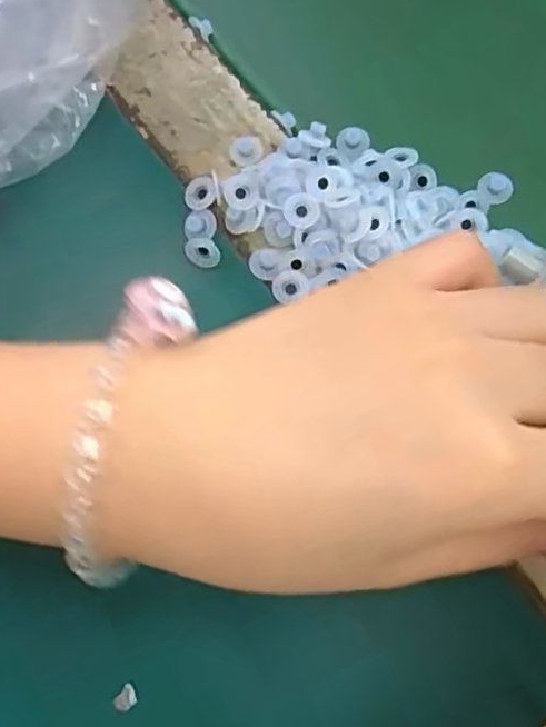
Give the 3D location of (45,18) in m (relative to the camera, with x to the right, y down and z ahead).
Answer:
(-0.075, -0.114, 0.218)

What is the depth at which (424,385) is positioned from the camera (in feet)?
0.47

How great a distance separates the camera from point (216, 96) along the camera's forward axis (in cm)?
27.2

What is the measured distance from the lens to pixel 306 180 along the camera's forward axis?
0.25m

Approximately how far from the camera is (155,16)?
0.933ft

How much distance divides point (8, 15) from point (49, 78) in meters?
0.02

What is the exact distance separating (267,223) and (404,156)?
6.3 centimetres

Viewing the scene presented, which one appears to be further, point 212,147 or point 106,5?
point 212,147

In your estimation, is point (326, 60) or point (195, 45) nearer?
point (195, 45)

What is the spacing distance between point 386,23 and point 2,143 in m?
0.20

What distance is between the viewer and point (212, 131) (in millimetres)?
267

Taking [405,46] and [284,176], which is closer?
[284,176]

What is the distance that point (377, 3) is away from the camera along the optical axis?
1.081 feet

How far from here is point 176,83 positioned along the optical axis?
10.82 inches

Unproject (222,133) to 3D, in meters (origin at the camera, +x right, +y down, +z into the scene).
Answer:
(-0.020, -0.092, 0.267)

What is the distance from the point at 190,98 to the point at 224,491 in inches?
7.41

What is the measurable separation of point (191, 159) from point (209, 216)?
29mm

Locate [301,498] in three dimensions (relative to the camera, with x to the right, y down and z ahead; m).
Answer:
(0.006, 0.029, 0.144)

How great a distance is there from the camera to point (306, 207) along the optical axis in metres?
0.25

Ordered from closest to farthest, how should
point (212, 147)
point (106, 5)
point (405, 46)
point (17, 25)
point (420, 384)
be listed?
point (420, 384), point (17, 25), point (106, 5), point (212, 147), point (405, 46)

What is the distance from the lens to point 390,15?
32.9 cm

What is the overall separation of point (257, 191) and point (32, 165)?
8.4 cm

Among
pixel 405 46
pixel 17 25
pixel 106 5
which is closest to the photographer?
pixel 17 25
